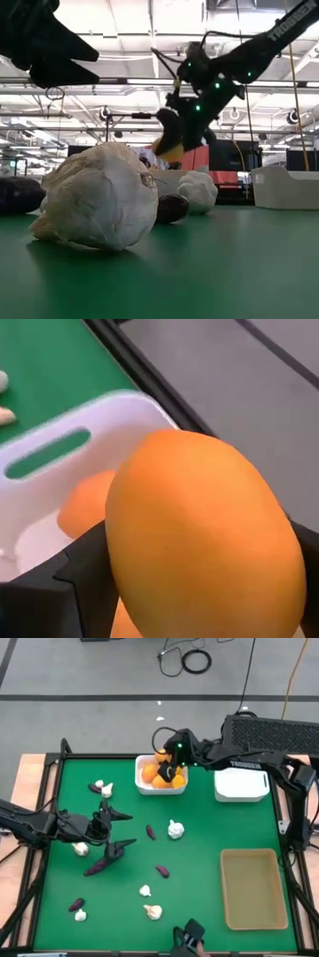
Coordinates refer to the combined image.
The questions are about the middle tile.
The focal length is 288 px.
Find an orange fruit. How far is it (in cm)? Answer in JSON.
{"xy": [202, 539], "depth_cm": 6.7}
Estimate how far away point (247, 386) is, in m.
1.412
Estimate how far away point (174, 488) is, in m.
0.071
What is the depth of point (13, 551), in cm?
20.8
